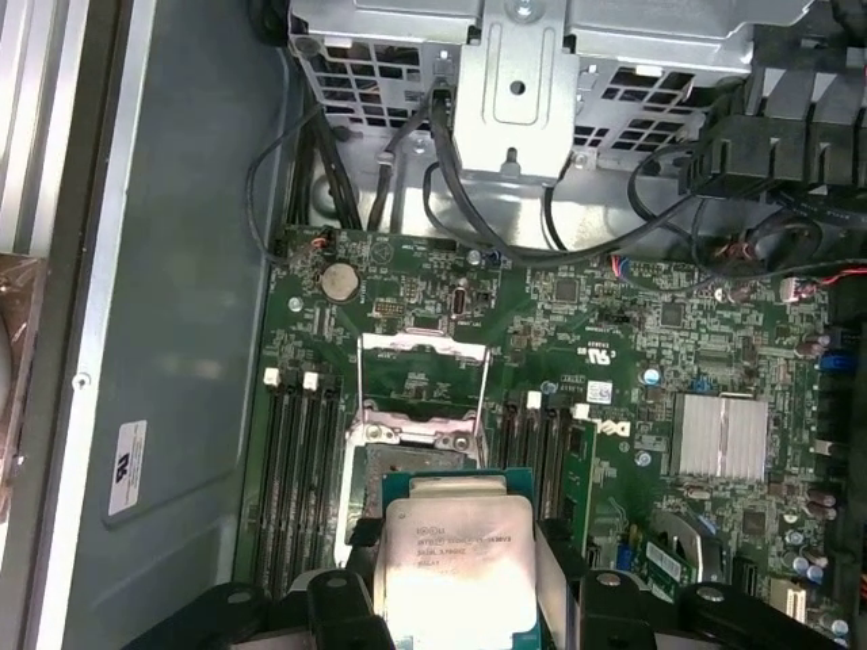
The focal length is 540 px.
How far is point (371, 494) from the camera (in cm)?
28.4
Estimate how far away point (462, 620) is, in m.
0.152
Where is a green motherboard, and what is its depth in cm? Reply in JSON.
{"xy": [610, 378], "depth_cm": 28.9}
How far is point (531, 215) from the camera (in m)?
0.309
